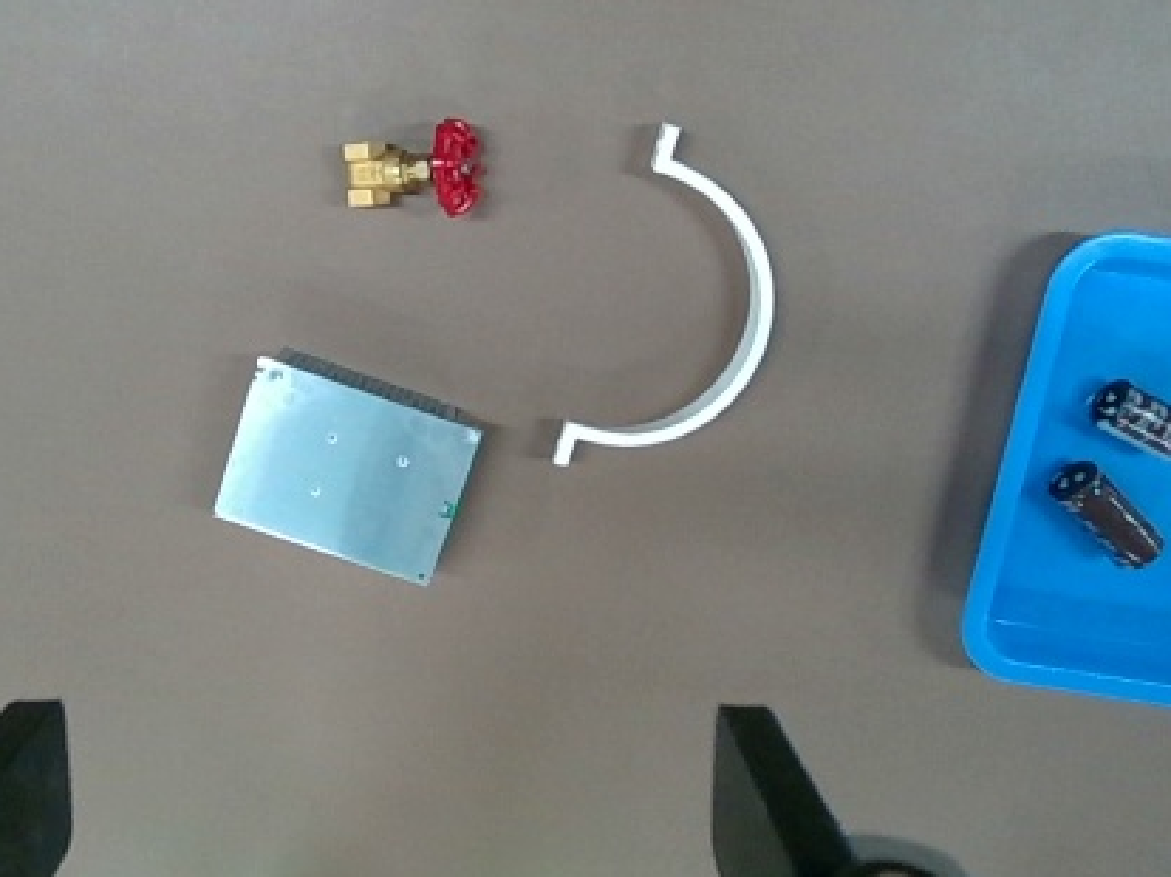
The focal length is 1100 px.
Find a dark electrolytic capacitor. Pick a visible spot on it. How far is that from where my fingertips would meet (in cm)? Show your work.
Where the fingertips would meet: pixel (390, 766), depth: about 16.4 cm
Dark electrolytic capacitor: pixel (1081, 488), depth: about 61.3 cm
Forward = object depth - fingertip depth = 61.3 - 16.4 = 44.9 cm
Right of the fingertips: about 36.1 cm
Down from the fingertips: about 1.5 cm
Total distance = sqrt(forward^2 + right^2 + down^2) = sqrt(44.9^2 + 36.1^2 + 1.5^2) = 57.6 cm
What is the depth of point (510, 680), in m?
0.68
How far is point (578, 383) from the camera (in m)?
0.64
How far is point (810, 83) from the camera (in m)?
0.60
